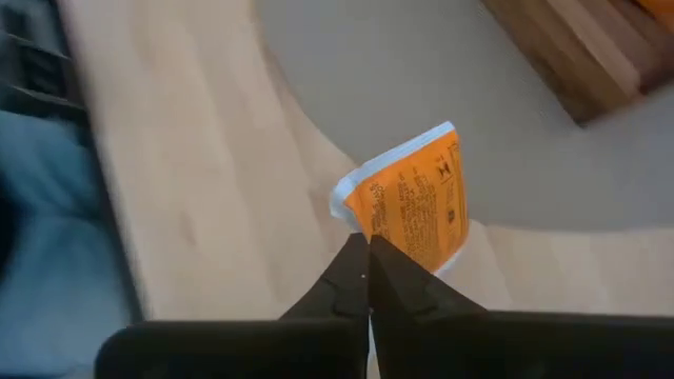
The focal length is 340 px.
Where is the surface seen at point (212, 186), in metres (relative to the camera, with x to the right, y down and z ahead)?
(-0.087, -0.003, 0.243)

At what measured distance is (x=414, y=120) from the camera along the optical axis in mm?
206

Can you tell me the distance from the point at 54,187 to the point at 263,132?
19.72 inches

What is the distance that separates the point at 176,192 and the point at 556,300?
25.4 cm

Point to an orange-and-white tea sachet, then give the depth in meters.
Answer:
(415, 205), 0.119 meters

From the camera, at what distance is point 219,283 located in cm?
24.0

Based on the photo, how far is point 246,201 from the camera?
9.28 inches

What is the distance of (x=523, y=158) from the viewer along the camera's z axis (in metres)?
0.189

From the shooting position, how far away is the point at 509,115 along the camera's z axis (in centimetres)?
19.2

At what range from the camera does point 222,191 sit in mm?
241

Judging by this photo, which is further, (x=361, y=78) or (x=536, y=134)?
(x=361, y=78)

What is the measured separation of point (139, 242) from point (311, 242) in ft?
0.457

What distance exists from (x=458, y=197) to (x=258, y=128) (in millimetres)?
150

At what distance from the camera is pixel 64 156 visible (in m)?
0.537

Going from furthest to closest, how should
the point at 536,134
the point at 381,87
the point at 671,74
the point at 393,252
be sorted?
the point at 381,87 > the point at 536,134 > the point at 671,74 > the point at 393,252

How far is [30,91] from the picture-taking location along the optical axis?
22.8 cm

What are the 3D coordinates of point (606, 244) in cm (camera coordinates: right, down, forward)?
(14.3, 2.8, 17.8)

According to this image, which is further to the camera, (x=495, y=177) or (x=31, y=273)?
(x=31, y=273)
